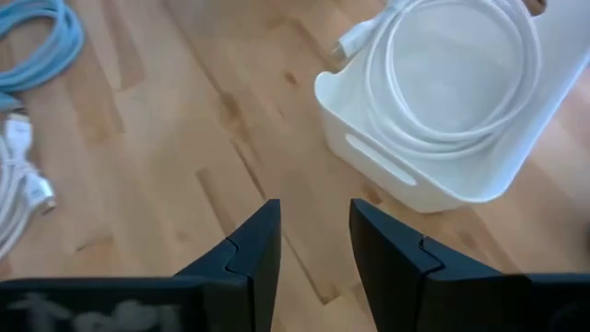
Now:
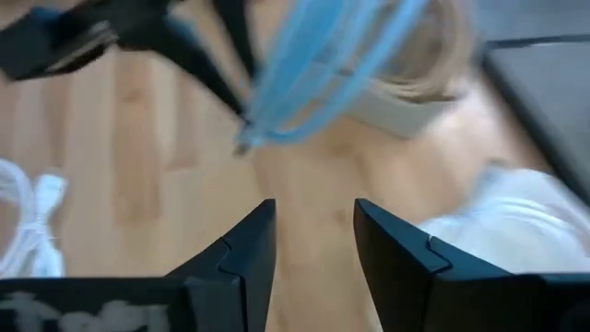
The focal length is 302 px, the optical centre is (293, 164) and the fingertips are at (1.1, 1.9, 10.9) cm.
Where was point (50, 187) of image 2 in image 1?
[18, 130]
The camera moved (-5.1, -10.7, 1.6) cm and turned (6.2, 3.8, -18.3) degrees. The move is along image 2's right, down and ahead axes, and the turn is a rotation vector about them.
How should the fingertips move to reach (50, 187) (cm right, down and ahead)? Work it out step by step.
Match in image 1: (18, 130)
Lens distortion: small
With the camera's turn undone = (18, 130) rotated by (-6.2, -3.8, 18.3) degrees = (7, 70)
Shift in y = 70 − 187 = -117 px
Pixels from centre = 70 − 164 = -94 px
Depth = (focal length × move down − pixels from centre × move ahead) ÷ shift = (302 × (-10.7) − (-94) × 1.6) ÷ (-117) = (-3231.4 − (-150.4)) ÷ (-117) = -3081 ÷ (-117) = 26.3 cm
Right of the camera ≈ -21.5 cm
Down from the camera ≈ 2.0 cm
From the fingertips = (right, down, depth) − fingertips = (-21.5, 2.0, 26.3) − (1.1, 1.9, 10.9) = (-22.6, 0.1, 15.4) cm
If I closed now, would that point be between the fingertips? no
